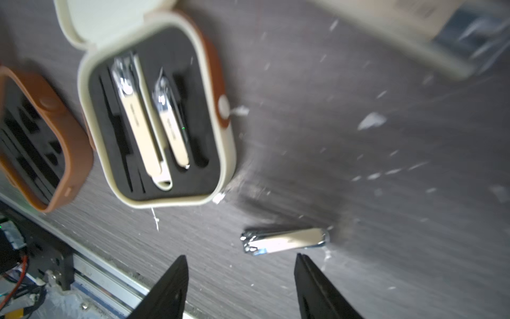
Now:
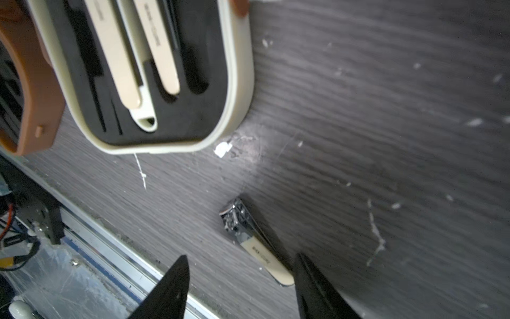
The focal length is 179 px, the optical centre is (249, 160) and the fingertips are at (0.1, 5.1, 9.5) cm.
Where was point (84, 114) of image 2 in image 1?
[115, 179]
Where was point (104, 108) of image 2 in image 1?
[132, 175]
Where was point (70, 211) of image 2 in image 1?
[84, 256]
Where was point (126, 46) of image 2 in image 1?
[153, 139]
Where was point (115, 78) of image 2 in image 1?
[143, 157]
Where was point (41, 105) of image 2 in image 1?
[75, 172]
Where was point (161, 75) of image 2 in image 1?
[176, 156]
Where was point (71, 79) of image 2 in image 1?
[107, 156]
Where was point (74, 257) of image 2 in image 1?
[85, 301]
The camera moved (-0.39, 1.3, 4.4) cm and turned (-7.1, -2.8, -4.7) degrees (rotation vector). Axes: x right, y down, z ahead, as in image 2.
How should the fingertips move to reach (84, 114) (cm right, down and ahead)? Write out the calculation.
Match in image 1: (115, 179)
Lens distortion: small
Corrected for the turn = (115, 179) rotated by (7.1, 2.8, 4.7) degrees = (128, 146)
Shift in x = 128 - 84 = 44 px
Pixels from centre = 128 - 249 = -121 px
Depth = (focal length × move right - pixels from centre × move ahead) / shift = (179 × (-0.39) - (-121) × 4.4) / 44 = (-69.81 - (-532.4)) / 44 = 462.59 / 44 = 10.5 cm
Right of the camera ≈ -9.7 cm
Down from the camera ≈ -2.5 cm
Offset = (right, down, depth) - fingertips = (-9.7, -2.5, 10.5) - (0.1, 5.1, 9.5) = (-9.8, -7.6, 1.0) cm
Is that point where the fingertips would close? no
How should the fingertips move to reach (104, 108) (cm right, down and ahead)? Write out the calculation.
Match in image 1: (132, 175)
Lens distortion: small
Corrected for the turn = (132, 175) rotated by (7.1, 2.8, 4.7) degrees = (144, 144)
Shift in x = 144 - 104 = 40 px
Pixels from centre = 144 - 249 = -105 px
Depth = (focal length × move right - pixels from centre × move ahead) / shift = (179 × (-0.39) - (-105) × 4.4) / 40 = (-69.81 - (-462)) / 40 = 392.19 / 40 = 9.8 cm
Right of the camera ≈ -7.9 cm
Down from the camera ≈ -2.6 cm
Offset = (right, down, depth) - fingertips = (-7.9, -2.6, 9.8) - (0.1, 5.1, 9.5) = (-8.0, -7.7, 0.3) cm
Is that point where the fingertips would close? no
